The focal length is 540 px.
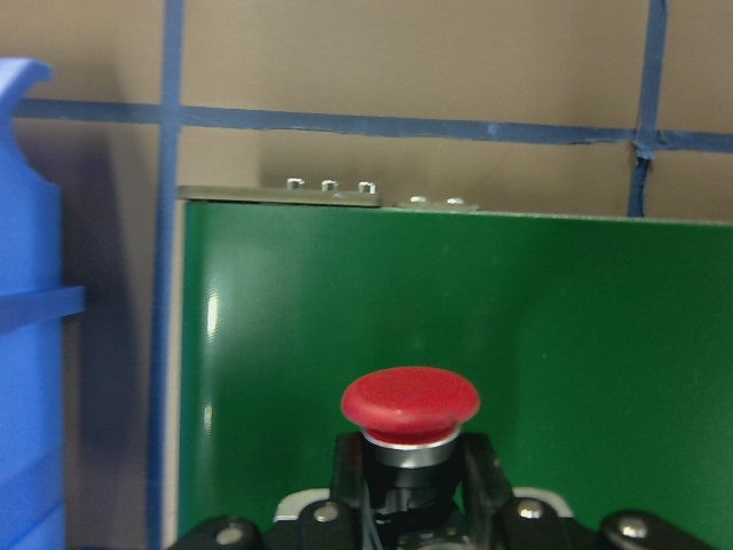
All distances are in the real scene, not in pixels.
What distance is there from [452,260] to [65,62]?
0.220m

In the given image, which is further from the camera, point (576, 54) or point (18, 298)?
point (576, 54)

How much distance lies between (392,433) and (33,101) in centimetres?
25.6

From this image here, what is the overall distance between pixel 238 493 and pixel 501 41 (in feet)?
0.796

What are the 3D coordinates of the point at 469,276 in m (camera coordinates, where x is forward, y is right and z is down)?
(0.211, 0.037, 0.000)

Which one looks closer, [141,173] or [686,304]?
[686,304]

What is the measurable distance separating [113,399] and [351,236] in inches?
6.88

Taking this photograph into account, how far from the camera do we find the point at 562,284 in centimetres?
21.1

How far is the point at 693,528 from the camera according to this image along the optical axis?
219mm

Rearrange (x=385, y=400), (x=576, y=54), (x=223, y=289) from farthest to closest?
(x=576, y=54)
(x=223, y=289)
(x=385, y=400)

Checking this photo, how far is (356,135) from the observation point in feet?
0.894

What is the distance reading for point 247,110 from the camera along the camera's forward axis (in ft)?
0.889

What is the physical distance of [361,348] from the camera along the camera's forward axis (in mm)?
214

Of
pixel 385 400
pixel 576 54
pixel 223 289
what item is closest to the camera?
pixel 385 400

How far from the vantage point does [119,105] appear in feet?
0.888

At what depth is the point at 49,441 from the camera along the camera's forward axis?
26.8 centimetres

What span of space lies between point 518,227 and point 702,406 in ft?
0.347

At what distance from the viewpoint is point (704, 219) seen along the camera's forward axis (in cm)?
27.7

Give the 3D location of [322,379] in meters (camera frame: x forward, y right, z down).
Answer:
(0.215, -0.022, 0.042)

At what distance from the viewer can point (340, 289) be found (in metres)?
0.212

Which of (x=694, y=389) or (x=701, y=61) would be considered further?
(x=701, y=61)

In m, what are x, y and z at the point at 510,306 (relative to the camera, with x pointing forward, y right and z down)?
(0.213, 0.053, 0.012)

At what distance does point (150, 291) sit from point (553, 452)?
21.2 cm
